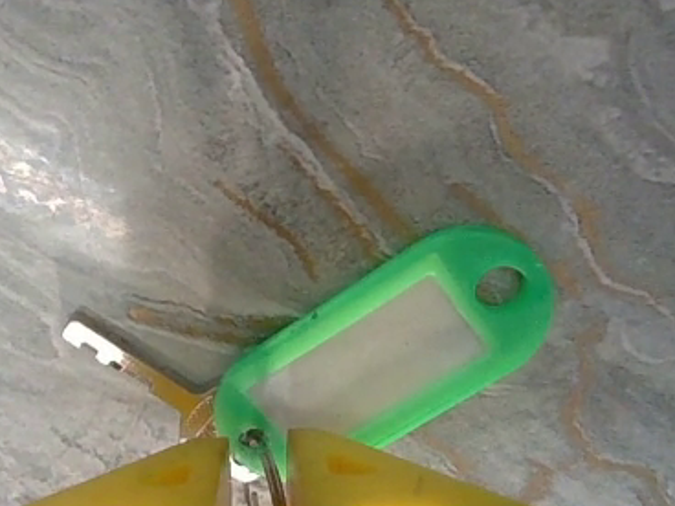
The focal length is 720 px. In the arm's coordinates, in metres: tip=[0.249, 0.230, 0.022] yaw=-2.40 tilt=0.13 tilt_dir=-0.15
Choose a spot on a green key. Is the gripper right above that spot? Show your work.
Green key: pixel (387, 343)
Going straight down, the gripper lands at: (263, 438)
Gap right in the picture: about 0.017 m
Gap up in the picture: about 0.014 m
Picture right, in the arm's axes = (cos(yaw), sin(yaw)) = (cos(-2.40), sin(-2.40)) = (-0.737, -0.675)
Picture up, in the arm's axes = (-sin(yaw), cos(yaw)) = (0.675, -0.737)
Move = gap right * picture right + gap up * picture up = 0.017 * (-0.737, -0.675) + 0.014 * (0.675, -0.737) = (-0.003, -0.022) m
New position = tip + move = (0.249, 0.230) + (-0.003, -0.022) = (0.246, 0.208) m
Distance to move = sqrt((-0.003)^2 + (-0.022)^2) = 0.022 m
Lined up (within 0.02 m)? 0.022 >= 0.02, so no
